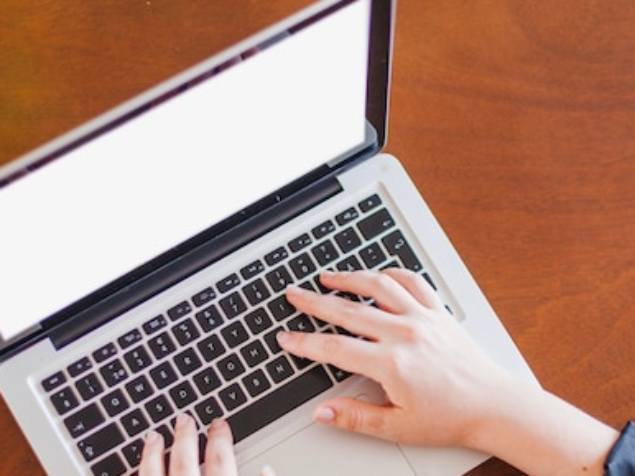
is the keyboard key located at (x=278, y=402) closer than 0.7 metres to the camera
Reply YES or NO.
NO

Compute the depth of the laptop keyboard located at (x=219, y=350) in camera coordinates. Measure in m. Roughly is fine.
~1.05 metres

